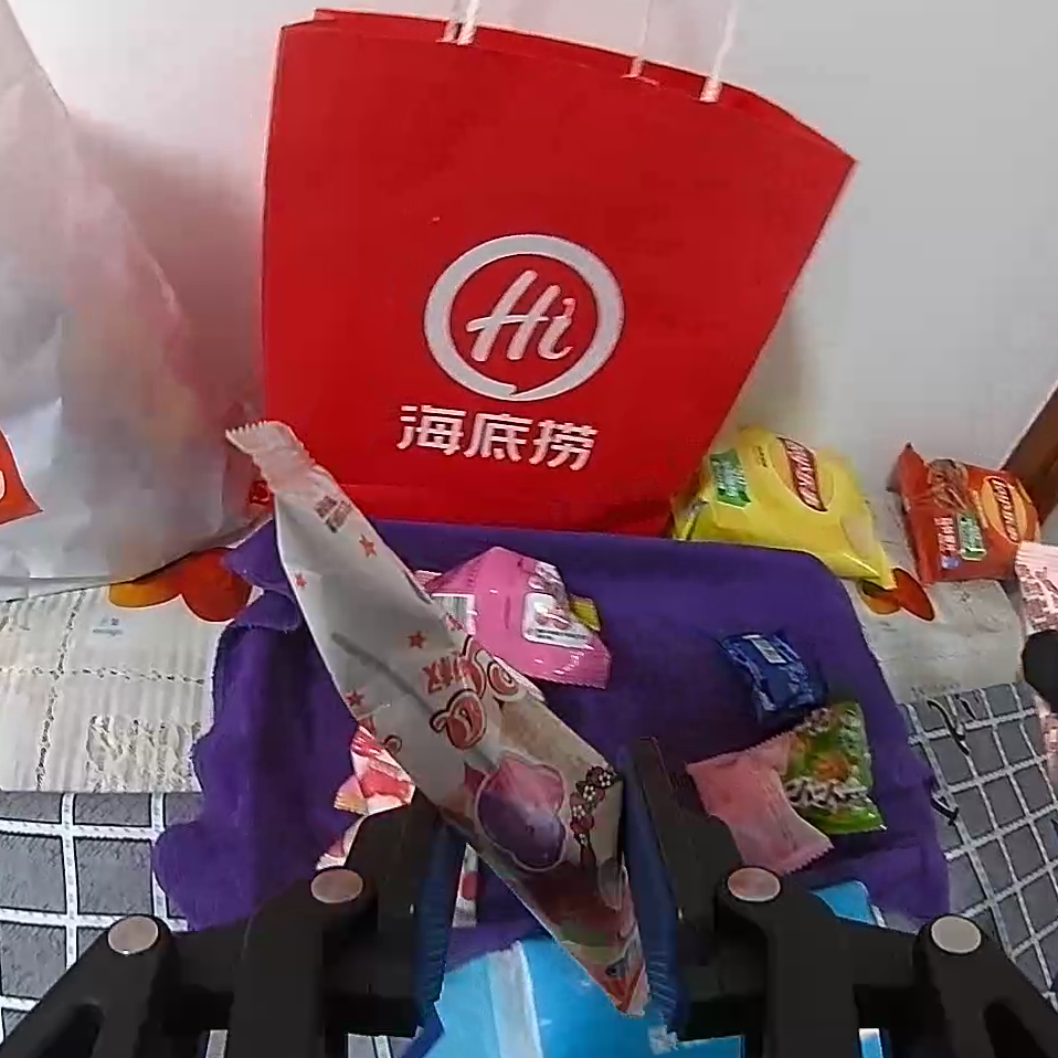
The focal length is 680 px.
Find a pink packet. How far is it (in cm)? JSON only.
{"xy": [511, 602], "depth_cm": 28.3}
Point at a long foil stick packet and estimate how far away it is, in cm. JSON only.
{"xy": [518, 782], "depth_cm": 9.7}
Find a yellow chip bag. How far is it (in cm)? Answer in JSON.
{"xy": [770, 488], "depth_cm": 42.8}
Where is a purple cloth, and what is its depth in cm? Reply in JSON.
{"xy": [273, 757], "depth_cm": 25.7}
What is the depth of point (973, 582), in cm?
51.8
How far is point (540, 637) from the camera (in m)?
0.28
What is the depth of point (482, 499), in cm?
35.0
